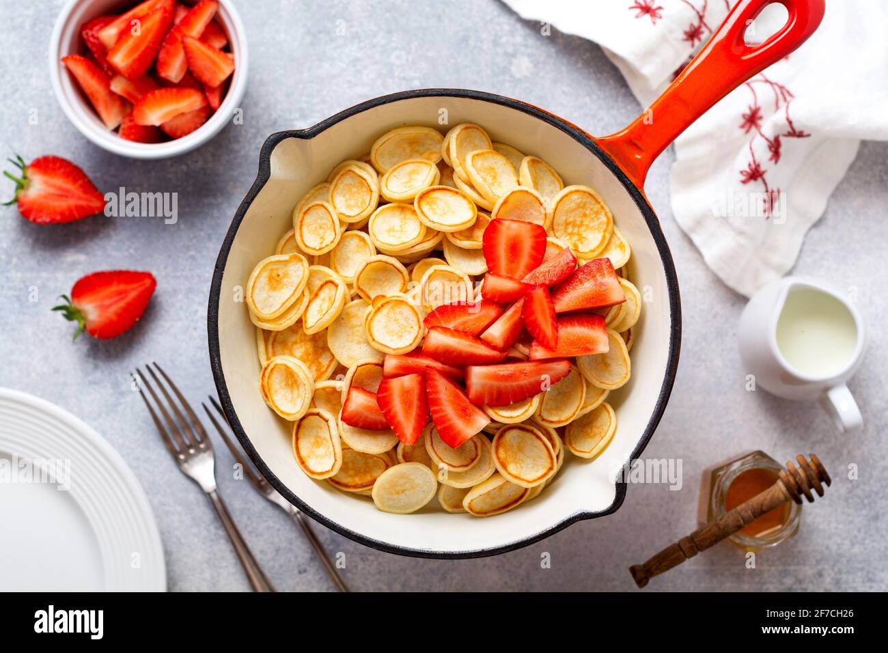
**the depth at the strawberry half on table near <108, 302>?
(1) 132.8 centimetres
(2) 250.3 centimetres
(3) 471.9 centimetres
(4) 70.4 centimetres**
4

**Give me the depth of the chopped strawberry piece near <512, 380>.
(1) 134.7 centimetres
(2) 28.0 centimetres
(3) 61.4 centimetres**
3

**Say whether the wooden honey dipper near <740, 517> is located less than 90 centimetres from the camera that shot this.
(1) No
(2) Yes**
2

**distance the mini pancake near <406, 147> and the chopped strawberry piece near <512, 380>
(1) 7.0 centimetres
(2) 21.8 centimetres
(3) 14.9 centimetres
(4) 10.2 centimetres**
3

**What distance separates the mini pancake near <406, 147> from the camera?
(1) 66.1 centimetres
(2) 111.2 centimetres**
1

